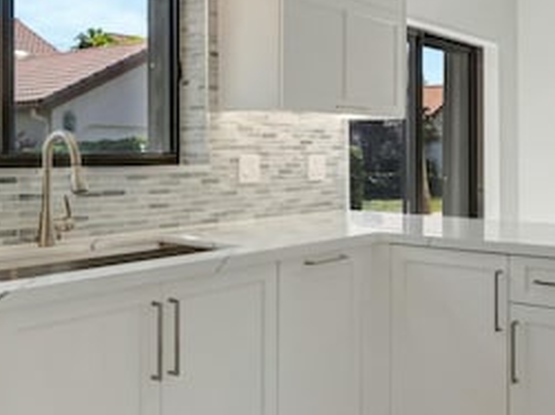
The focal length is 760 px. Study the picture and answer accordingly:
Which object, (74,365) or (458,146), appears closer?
(74,365)

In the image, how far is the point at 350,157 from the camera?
4128 millimetres

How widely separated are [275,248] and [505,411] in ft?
3.22

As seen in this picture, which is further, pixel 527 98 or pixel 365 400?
pixel 527 98

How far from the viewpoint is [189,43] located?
10.4 ft

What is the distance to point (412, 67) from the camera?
4610 millimetres

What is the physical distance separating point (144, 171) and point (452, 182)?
112 inches

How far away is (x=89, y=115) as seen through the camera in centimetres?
290

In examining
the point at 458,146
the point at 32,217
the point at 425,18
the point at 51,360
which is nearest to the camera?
the point at 51,360

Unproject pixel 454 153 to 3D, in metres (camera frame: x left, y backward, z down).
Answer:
(-1.25, -5.22, -0.38)

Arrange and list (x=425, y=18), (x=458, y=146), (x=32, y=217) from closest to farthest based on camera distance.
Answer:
1. (x=32, y=217)
2. (x=425, y=18)
3. (x=458, y=146)

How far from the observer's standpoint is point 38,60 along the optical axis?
8.97 ft

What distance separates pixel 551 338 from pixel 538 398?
210 mm

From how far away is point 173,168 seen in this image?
3.05 meters

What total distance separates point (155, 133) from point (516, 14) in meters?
3.37

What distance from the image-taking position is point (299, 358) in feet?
8.43

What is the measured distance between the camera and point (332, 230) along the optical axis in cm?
293

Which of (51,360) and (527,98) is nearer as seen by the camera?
(51,360)

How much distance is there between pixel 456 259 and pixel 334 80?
1.00 meters

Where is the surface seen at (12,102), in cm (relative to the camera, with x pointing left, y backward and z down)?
(90, -265, -36)

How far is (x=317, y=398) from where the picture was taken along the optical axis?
2652mm

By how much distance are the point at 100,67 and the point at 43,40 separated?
26 centimetres

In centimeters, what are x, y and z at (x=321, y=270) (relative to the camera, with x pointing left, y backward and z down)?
(-16, -264, 21)
